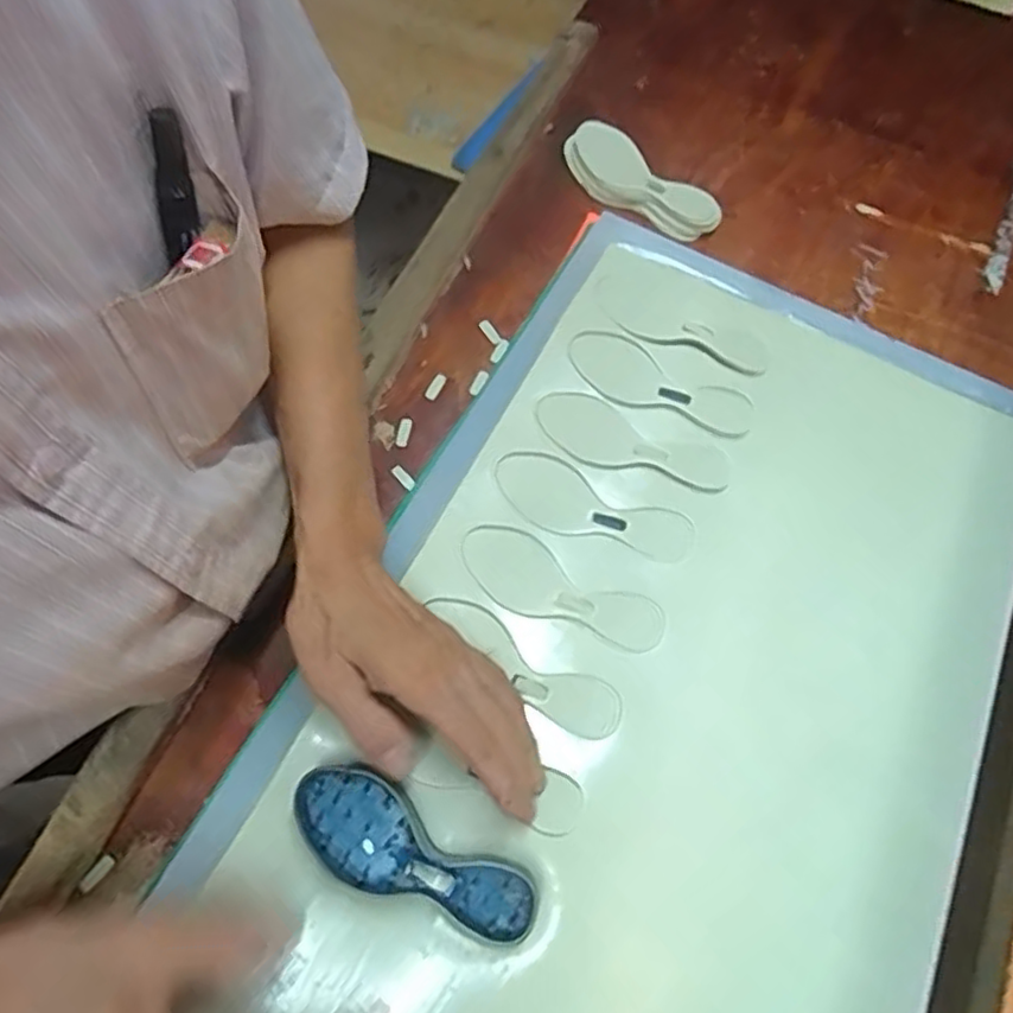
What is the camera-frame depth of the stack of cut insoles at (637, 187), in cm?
62.2
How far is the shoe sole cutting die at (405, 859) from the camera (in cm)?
38.7
